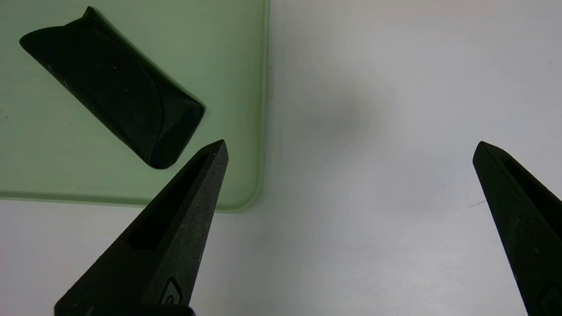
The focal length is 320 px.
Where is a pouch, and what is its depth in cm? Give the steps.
Position in the image: (114, 90)
Edge pixels: (55, 27), (187, 144)
Span in the image = √((187 − 55)² + (144 − 27)²) = 176 px
Actual span ≈ 16.3 cm
Distance = focal length × actual span / span in the image = 320 × 16.3 / 176 = 29.6 cm
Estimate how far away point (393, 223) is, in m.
0.296
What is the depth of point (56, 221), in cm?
34.0
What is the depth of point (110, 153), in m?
0.330
